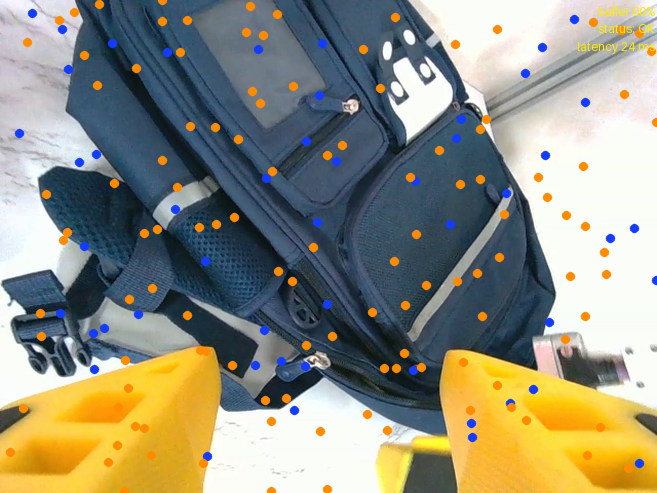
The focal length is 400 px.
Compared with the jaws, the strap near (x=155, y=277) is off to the left.
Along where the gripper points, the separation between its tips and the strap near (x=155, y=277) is 9.9 cm.
